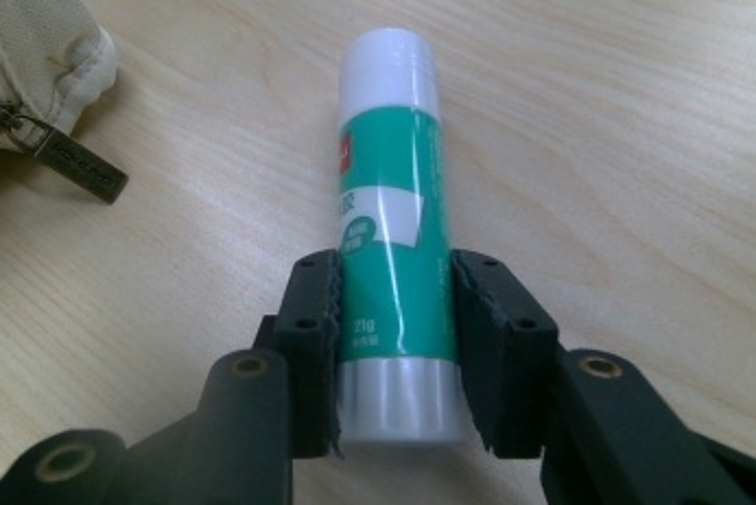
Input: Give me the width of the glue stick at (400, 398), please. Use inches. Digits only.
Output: 0.8
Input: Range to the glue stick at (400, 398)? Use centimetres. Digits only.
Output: 7.8
